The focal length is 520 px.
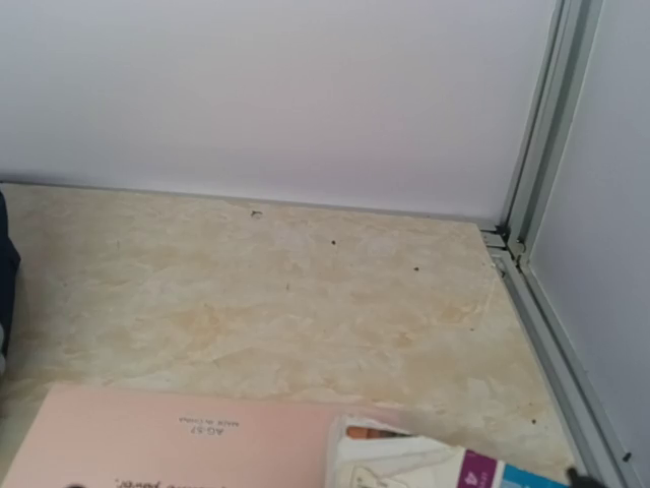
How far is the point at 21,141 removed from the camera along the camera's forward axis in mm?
480

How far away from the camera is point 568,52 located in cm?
40.8

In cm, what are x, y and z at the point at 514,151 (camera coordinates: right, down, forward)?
(18.5, -8.8, 47.2)

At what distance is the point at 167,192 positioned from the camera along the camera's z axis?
498 mm

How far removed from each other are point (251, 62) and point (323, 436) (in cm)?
34.2

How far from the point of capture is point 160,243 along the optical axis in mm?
394

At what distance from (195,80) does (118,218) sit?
14.0cm

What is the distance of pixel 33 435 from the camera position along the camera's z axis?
187mm

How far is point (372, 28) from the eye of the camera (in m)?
0.420

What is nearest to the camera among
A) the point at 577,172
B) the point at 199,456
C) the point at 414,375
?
the point at 199,456

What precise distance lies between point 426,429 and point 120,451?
0.504 ft

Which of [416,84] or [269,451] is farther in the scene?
[416,84]

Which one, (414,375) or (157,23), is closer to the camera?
(414,375)

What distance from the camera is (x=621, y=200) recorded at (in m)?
0.353

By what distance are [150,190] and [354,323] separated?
277mm

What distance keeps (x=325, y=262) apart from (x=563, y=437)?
8.12 inches

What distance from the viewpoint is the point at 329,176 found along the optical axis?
0.494m

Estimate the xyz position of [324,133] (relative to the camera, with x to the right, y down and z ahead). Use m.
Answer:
(0.004, -0.102, 0.471)

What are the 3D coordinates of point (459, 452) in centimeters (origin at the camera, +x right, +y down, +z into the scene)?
(5.2, 7.7, 18.1)

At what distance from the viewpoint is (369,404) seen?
273 millimetres

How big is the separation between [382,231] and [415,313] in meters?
0.110

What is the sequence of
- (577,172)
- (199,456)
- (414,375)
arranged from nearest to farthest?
(199,456) → (414,375) → (577,172)
